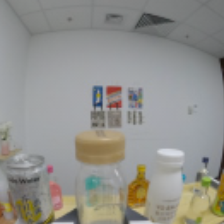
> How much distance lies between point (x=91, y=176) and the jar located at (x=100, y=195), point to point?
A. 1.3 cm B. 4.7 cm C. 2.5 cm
A.
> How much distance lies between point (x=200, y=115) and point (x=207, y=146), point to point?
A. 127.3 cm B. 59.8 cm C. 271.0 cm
B.
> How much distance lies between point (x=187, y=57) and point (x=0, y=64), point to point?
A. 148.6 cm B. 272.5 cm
B.
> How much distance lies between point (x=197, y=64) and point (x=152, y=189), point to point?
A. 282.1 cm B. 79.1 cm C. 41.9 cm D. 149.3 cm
A.
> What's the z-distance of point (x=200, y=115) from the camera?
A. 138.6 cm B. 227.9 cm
B.
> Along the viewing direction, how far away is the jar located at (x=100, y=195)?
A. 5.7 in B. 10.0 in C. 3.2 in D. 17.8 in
C.
